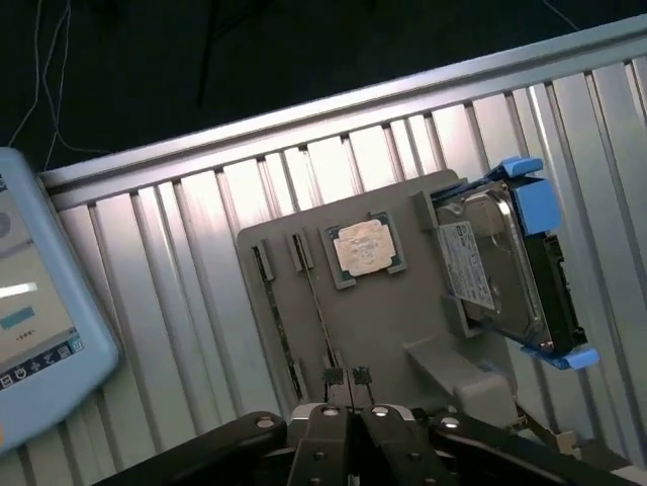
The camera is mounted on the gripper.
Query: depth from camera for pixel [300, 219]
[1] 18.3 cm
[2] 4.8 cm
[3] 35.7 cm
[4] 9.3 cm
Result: [3]
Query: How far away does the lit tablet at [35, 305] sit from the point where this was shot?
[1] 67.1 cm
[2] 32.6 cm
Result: [2]
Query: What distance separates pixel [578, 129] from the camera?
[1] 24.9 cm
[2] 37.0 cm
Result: [2]
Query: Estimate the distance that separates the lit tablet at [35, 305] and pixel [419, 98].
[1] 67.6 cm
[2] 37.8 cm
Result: [2]
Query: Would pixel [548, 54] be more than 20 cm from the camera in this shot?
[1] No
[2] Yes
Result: [2]
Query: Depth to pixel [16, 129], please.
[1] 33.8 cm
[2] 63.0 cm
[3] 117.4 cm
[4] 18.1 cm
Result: [3]
